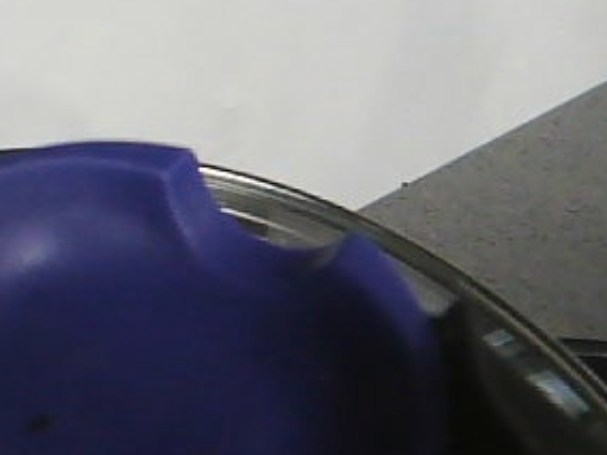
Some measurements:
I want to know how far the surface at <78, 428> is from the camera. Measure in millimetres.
107 millimetres.
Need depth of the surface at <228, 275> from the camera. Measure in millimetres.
123 millimetres.
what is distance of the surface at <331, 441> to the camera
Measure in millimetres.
109 millimetres.
